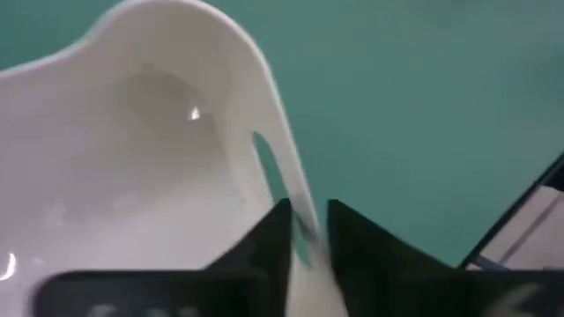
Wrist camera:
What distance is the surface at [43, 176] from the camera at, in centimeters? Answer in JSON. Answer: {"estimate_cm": 12}
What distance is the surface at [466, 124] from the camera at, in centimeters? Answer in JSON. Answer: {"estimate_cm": 22}
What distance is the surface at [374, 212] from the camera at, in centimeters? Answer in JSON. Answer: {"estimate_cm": 20}
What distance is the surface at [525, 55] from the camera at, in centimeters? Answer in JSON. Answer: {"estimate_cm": 23}
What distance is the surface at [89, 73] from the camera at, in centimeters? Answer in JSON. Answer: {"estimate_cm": 12}
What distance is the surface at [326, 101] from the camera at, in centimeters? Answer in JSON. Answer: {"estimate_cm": 17}
